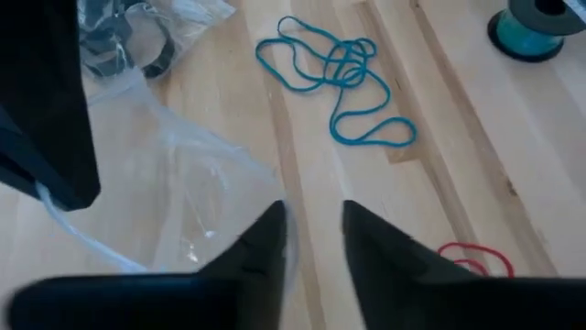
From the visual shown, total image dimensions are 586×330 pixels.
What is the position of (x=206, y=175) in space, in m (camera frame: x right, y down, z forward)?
(-0.071, 0.010, 0.246)

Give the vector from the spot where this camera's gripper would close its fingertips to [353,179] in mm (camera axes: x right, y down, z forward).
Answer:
(39, -6, 130)

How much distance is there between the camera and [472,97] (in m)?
0.262

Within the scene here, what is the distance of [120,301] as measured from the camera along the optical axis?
0.115 feet

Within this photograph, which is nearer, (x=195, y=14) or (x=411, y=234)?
(x=411, y=234)

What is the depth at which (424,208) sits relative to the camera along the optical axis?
227 millimetres

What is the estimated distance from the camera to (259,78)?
0.920 ft

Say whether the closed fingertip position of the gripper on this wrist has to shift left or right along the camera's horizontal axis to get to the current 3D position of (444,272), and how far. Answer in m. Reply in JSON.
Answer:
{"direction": "right", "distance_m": 0.020}

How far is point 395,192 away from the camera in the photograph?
0.233 m

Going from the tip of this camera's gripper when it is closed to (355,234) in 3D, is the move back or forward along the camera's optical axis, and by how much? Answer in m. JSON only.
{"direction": "back", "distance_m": 0.021}

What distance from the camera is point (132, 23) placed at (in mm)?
303

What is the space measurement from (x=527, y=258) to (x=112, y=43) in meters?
0.402

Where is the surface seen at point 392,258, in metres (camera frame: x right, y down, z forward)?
(0.022, 0.021, 0.066)

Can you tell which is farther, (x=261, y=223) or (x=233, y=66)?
(x=233, y=66)

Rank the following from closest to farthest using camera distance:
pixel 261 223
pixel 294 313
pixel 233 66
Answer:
pixel 261 223 → pixel 294 313 → pixel 233 66

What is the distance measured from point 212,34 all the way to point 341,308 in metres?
0.279

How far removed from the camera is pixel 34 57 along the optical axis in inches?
3.28

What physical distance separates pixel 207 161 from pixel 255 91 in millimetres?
80

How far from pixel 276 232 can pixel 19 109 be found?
0.074m

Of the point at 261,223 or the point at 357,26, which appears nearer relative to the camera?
the point at 261,223

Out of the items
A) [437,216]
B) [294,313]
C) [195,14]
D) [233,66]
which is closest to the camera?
[294,313]

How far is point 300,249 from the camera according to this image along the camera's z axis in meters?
0.220

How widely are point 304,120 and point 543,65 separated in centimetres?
22.8

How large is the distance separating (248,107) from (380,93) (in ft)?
0.393

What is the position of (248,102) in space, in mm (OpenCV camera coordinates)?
(-40, -56, 271)

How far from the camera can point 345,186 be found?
237 mm

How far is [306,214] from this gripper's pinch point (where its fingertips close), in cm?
12.3
